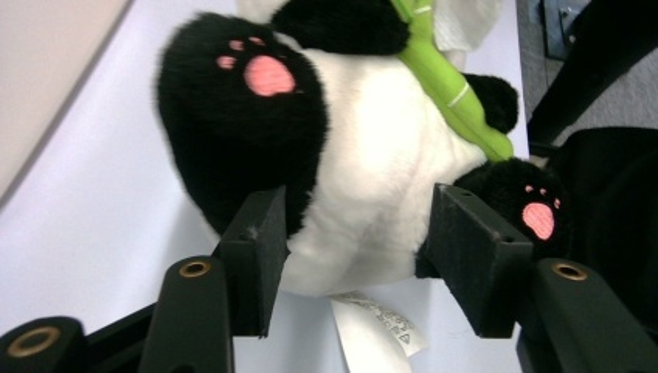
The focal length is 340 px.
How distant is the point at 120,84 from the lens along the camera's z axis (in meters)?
0.246

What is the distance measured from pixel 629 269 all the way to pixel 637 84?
126.9 cm

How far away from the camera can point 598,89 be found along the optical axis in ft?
1.376

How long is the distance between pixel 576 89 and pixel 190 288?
52.1 centimetres

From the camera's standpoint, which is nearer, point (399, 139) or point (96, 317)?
point (399, 139)

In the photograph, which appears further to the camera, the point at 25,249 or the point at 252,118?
the point at 25,249

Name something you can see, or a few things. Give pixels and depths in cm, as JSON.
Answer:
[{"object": "white sewn-in label", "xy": [380, 327], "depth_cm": 19.9}, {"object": "green bamboo stalk", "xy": [450, 86], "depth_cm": 13.2}, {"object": "white belly", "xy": [365, 156], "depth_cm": 11.4}]

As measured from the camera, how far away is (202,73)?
8.9cm

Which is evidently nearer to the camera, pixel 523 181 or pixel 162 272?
pixel 523 181

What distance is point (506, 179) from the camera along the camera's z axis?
12.9cm

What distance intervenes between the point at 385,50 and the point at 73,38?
22.0 cm

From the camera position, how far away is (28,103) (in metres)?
0.203

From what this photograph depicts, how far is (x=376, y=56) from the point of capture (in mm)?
129

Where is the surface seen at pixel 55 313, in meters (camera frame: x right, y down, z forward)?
(-0.155, 0.071, 0.189)

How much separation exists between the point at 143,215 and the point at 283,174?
15.6 centimetres

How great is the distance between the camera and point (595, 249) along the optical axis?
278mm

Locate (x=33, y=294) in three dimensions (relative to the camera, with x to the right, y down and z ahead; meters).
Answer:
(-0.169, 0.062, 0.192)

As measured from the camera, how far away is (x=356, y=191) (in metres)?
0.114
